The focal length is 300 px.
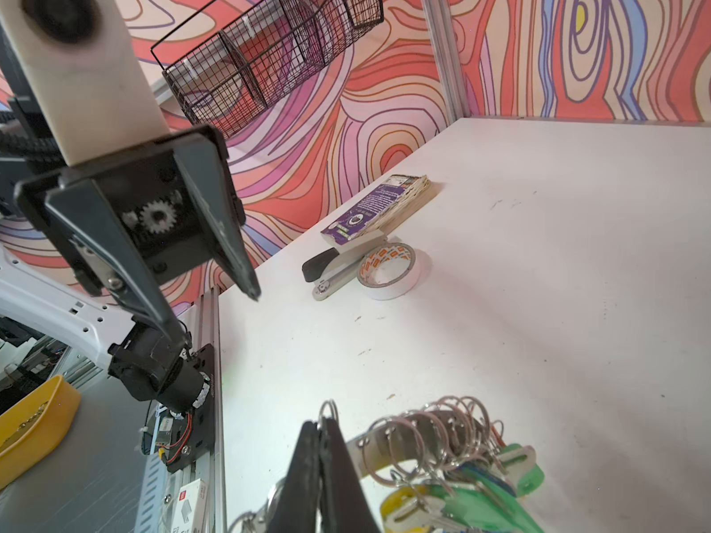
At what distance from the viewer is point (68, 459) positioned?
46.5 centimetres

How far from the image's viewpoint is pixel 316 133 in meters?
0.669

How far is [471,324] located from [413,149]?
0.549 metres

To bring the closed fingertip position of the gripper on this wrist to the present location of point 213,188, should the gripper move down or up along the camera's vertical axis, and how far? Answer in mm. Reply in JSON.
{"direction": "up", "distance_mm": 84}

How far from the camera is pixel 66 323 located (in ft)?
1.041

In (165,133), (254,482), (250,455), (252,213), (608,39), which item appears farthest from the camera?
(252,213)

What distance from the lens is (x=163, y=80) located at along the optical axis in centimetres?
48.7

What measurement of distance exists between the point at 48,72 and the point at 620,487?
380 mm

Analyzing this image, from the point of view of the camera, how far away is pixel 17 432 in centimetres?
54.0

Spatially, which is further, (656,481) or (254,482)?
(254,482)

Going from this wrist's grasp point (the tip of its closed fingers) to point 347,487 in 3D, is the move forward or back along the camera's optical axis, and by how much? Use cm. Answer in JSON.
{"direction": "back", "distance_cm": 2.8}

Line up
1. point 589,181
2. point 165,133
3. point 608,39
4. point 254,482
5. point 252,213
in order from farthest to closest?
point 252,213 > point 608,39 > point 589,181 > point 254,482 > point 165,133

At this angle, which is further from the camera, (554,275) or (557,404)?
(554,275)

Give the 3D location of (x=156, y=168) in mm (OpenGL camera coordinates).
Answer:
(-99, 46, -136)

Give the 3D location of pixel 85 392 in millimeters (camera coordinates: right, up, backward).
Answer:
(-609, -267, -598)

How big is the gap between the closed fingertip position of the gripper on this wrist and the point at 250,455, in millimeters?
319

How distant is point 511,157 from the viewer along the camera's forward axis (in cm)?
55.3

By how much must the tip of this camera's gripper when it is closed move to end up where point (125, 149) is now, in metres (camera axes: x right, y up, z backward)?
(-0.101, 0.105, -0.041)

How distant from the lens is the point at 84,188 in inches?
4.44

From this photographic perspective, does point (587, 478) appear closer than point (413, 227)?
Yes

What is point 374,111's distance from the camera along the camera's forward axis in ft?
2.313

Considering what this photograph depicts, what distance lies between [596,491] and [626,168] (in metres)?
0.374

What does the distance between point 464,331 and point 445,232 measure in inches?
6.99

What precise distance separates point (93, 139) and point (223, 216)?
7.3 cm

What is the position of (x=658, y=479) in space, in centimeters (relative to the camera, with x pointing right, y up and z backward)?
(19.4, -13.0, -22.5)

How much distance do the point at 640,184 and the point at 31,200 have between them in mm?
562

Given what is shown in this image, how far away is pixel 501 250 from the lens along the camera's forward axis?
1.361 ft
